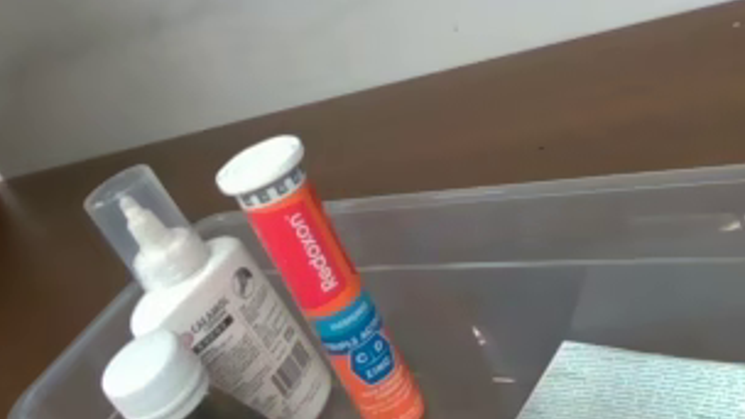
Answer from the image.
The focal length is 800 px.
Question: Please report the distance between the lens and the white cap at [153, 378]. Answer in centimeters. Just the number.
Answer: 25.7

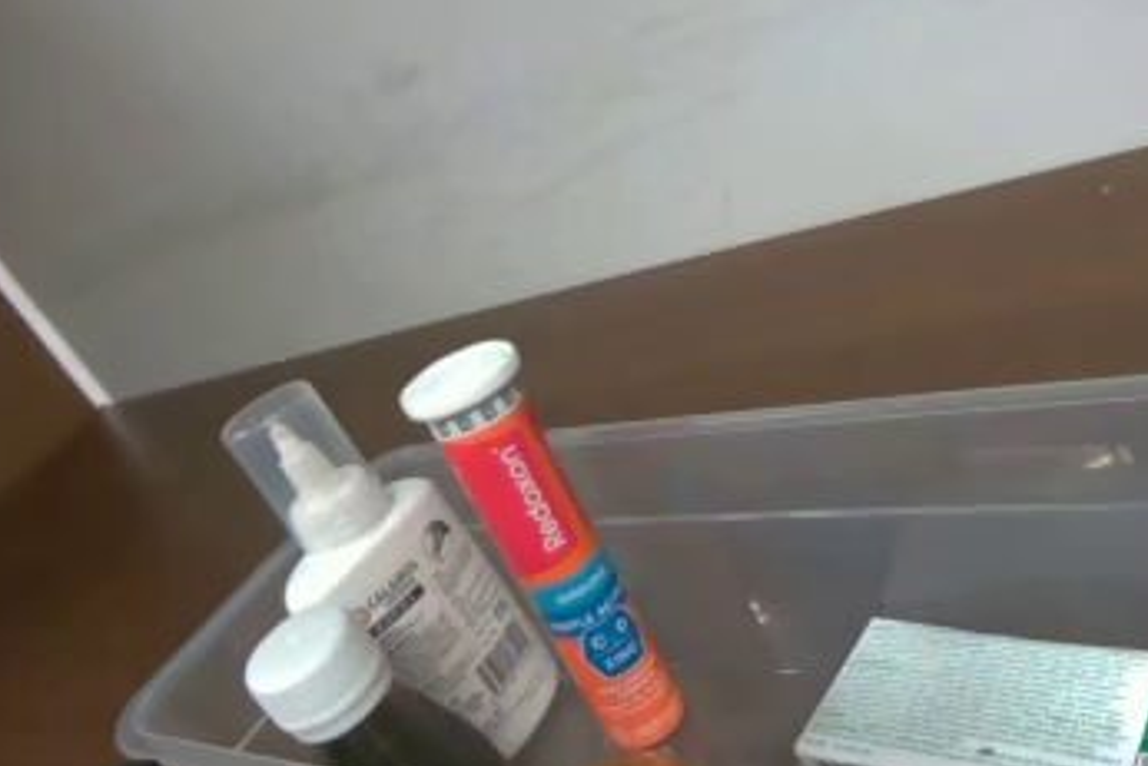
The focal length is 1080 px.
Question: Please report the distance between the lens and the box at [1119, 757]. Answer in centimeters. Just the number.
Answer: 23.8

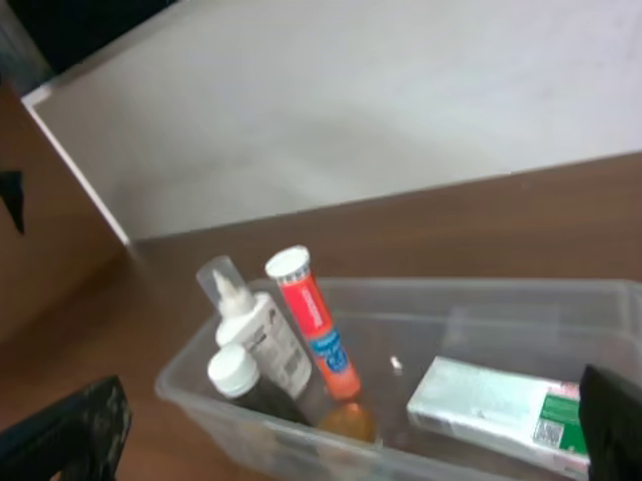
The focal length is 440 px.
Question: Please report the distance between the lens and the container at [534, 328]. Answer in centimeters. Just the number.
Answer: 28.7

